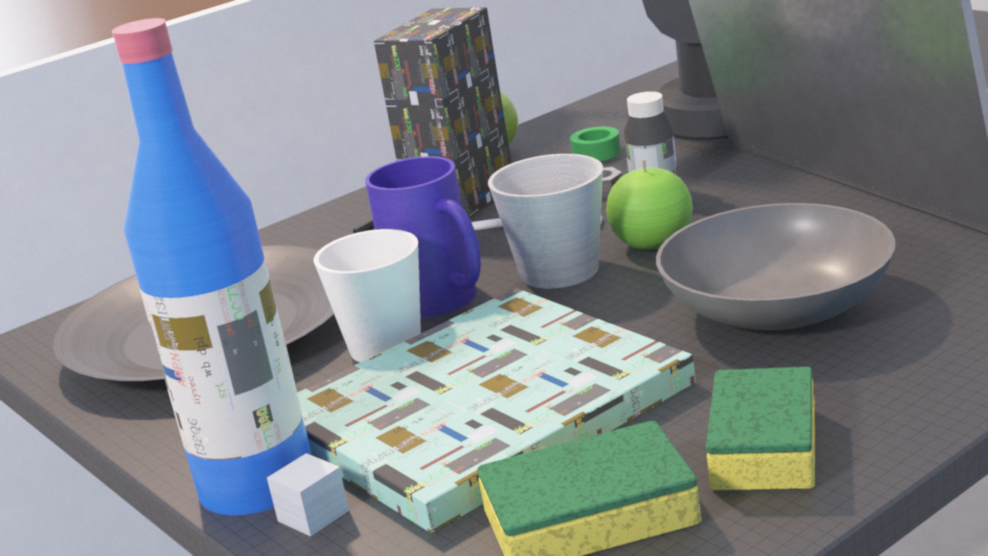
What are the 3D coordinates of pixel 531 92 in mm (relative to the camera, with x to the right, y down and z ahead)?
(48, -243, 1861)

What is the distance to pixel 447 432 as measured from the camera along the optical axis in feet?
2.932

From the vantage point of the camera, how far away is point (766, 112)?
4.149 ft

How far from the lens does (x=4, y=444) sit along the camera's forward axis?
1.517 meters

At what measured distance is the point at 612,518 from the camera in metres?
0.783

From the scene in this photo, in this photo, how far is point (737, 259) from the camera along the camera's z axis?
1.080 m

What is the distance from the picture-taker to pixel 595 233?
1.113m

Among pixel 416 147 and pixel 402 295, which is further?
pixel 416 147

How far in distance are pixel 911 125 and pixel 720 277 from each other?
19.3 cm

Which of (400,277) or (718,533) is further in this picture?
(400,277)

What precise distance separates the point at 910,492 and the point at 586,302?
34.5cm

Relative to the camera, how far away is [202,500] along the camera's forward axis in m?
0.897

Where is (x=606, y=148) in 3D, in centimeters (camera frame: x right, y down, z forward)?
(10.8, -12.4, 136.4)

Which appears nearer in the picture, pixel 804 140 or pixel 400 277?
pixel 400 277

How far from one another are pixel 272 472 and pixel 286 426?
0.029m

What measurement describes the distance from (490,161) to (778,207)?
0.318 meters

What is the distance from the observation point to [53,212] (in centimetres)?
149.2
